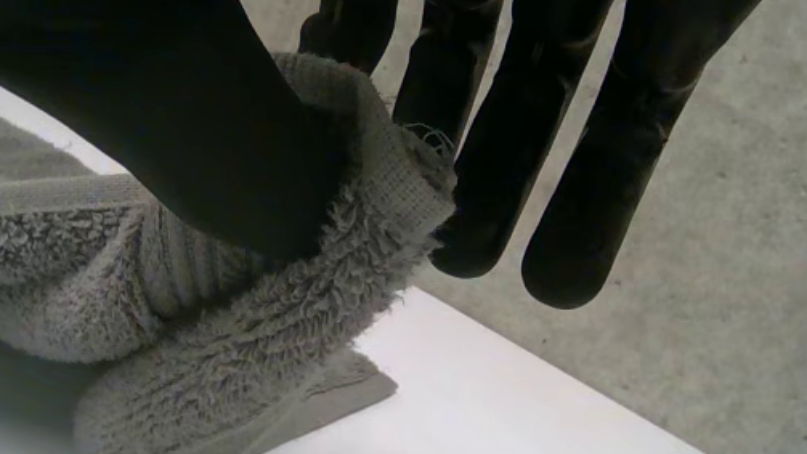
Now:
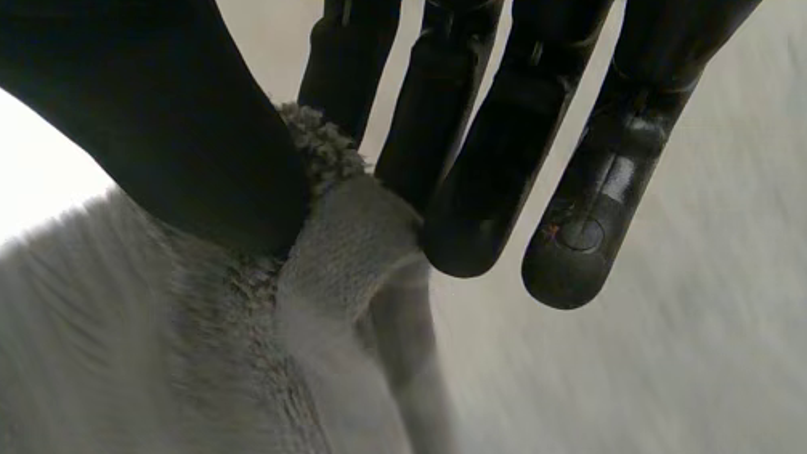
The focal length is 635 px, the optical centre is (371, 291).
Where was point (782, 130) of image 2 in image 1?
out of view
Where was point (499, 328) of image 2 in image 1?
[697, 373]
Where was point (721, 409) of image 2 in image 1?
out of view
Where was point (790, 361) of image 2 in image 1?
out of view
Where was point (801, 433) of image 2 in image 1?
out of view
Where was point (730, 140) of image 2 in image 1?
out of view
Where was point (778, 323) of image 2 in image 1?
out of view
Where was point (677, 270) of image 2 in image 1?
out of view
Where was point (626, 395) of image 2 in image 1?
out of view
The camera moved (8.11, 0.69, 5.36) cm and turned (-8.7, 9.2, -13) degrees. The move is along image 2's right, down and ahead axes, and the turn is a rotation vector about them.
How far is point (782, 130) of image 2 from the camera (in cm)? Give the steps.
Match in image 1: out of view, so can't triangulate
Depth ≈ 55.4 cm
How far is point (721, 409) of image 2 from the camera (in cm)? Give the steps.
Match in image 1: out of view, so can't triangulate
Depth ≈ 63.3 cm
